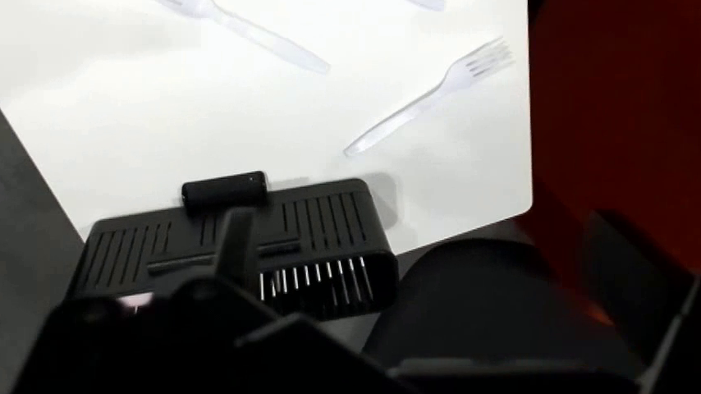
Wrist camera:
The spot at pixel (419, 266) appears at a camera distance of 35 in.
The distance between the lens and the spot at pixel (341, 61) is 19 in.
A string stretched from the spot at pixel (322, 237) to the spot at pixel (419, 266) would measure 17 in.
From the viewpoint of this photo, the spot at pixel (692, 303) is 5 in away.
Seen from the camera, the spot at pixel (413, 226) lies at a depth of 23 in.
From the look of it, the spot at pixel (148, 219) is 20 in from the camera.
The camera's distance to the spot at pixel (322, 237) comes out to 18 in.
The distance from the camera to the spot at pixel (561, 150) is 34 in.
